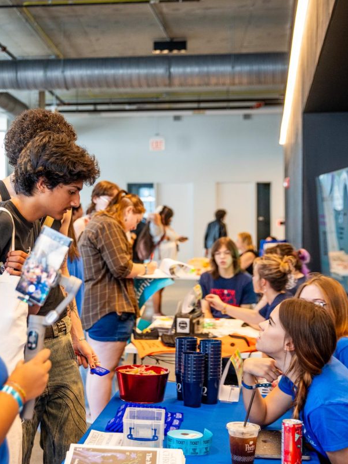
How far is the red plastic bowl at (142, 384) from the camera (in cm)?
241.2
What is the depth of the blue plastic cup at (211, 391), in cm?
251.8
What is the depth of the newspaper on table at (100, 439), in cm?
198.5
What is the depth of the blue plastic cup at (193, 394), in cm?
247.7
